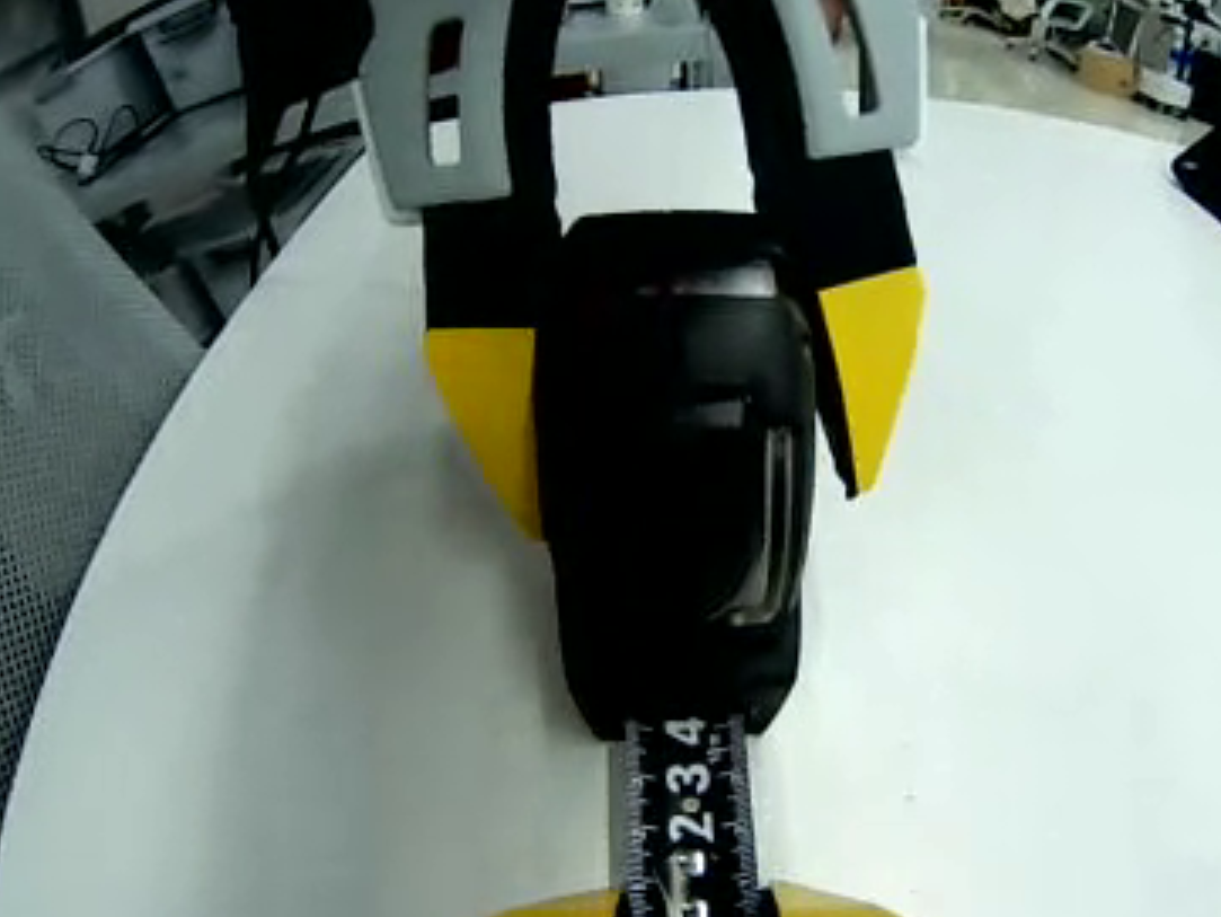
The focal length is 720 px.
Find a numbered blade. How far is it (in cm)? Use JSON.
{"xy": [688, 817], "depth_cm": 12.4}
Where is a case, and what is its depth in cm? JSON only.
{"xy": [681, 488], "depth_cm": 10.4}
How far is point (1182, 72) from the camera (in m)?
2.831
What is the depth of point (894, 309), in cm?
12.1
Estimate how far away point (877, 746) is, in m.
0.143
